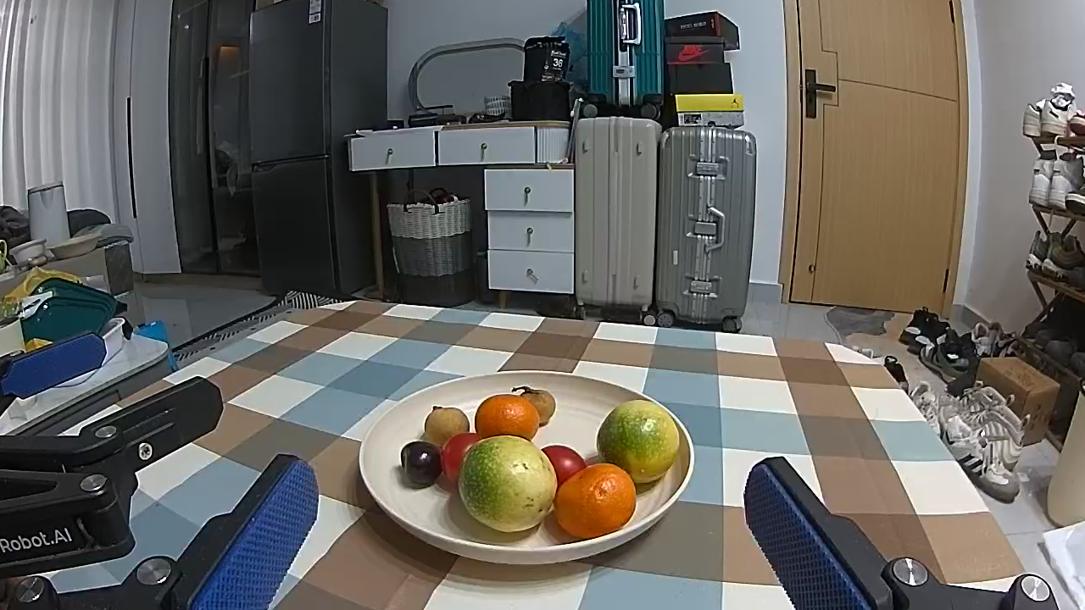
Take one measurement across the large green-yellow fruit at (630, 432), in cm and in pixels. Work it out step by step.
Physical size ≈ 4.5 cm
Edge pixels: (607, 416), (673, 461)
Size in the image = √((673 - 607)² + (461 - 416)²) = 80 px
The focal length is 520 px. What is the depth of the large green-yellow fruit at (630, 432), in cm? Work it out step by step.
Depth = focal length · physical size / size in the image = 520 · 4.5 / 80 = 29.2 cm
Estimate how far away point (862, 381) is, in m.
0.42
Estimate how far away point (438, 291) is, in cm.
211.8
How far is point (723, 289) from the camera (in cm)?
177.0
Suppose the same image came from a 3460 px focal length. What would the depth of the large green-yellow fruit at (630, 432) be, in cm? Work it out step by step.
Depth = focal length · physical size / size in the image = 3460 · 4.5 / 80 = 194.6 cm
